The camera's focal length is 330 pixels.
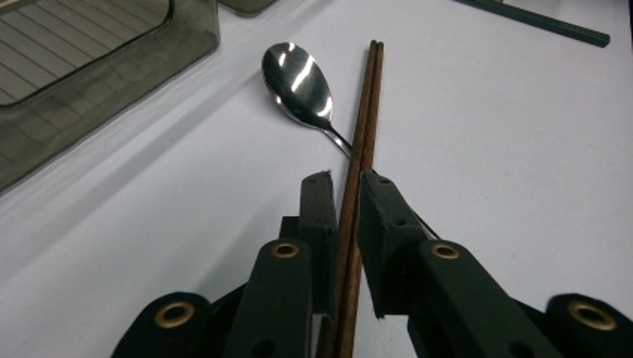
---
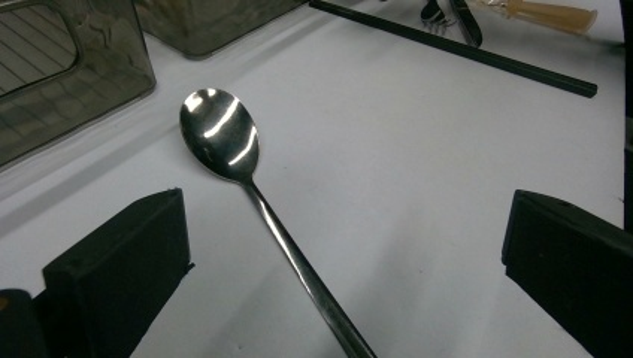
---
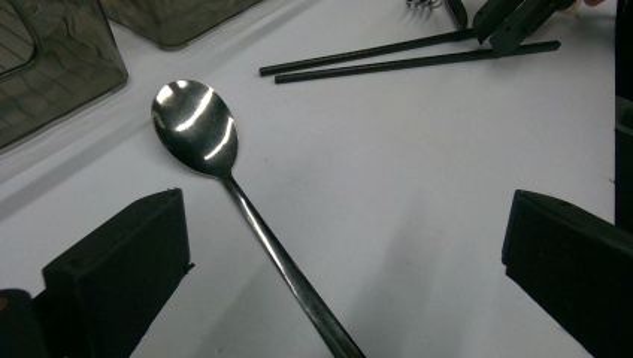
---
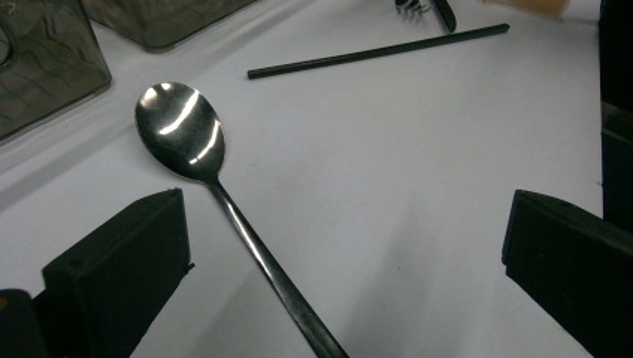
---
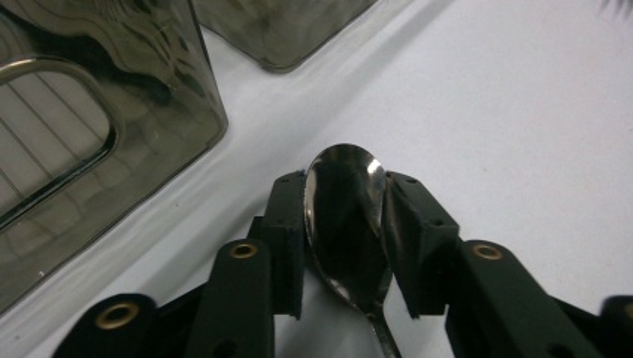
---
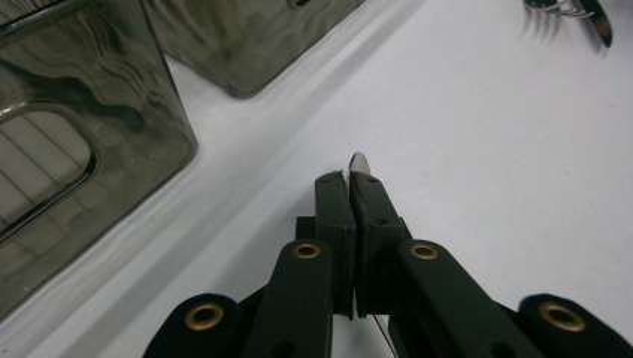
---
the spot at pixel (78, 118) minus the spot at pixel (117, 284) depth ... -1 inch
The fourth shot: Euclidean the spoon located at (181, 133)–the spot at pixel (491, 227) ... 6 inches
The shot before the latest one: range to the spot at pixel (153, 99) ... 4 inches
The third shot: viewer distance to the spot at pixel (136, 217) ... 3 inches
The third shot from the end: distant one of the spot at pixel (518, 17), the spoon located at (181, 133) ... the spot at pixel (518, 17)
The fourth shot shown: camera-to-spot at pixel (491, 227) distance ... 6 inches
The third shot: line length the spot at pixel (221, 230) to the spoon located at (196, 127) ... 2 inches
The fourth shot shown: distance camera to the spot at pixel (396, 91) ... 8 inches
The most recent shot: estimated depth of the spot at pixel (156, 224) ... 5 inches
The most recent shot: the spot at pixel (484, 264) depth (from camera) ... 5 inches
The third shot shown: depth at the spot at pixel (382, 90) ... 8 inches
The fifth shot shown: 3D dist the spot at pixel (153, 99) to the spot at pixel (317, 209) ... 2 inches
